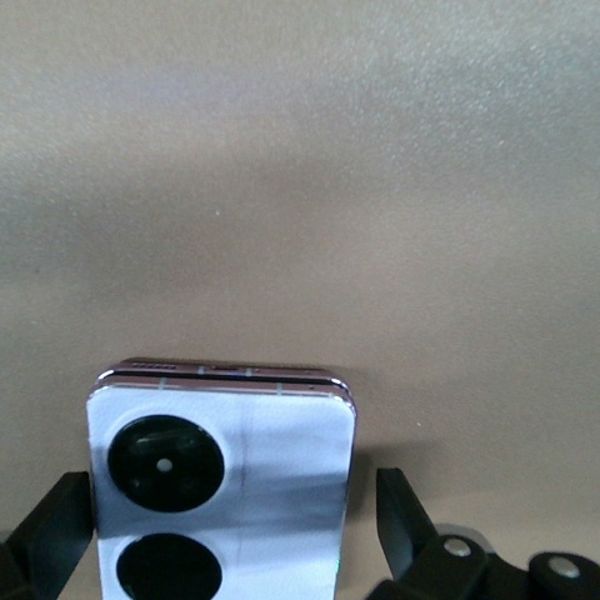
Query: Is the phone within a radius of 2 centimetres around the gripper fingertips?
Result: no
